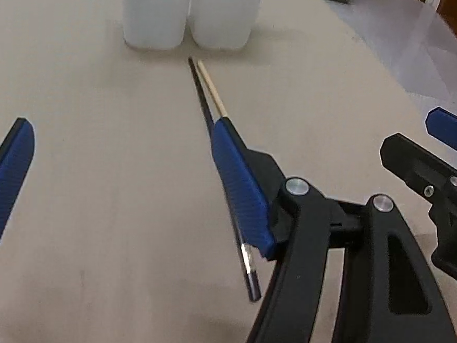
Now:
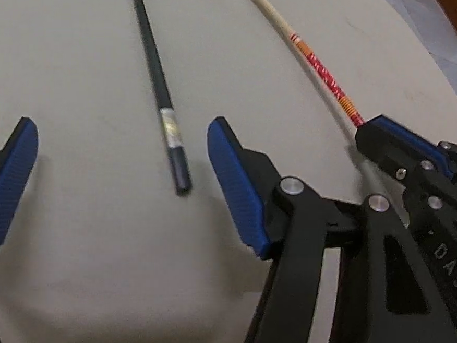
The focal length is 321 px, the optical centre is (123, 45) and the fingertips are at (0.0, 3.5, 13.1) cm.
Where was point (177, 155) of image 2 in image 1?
[253, 276]
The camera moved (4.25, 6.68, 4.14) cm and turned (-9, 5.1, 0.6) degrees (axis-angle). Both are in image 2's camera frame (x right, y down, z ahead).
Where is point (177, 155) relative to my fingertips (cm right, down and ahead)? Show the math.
In image 1: (253, 276)
Lens distortion: too large to triangulate
Depth ~ 13.0 cm
Right of the camera ~ 2.3 cm
Down from the camera ~ 4.7 cm
From the fingertips = (right, down, depth) - fingertips = (2.3, 4.7, 13.0) - (0.0, 3.5, 13.1) = (2.3, 1.2, -0.1) cm
Between the fingers? maybe
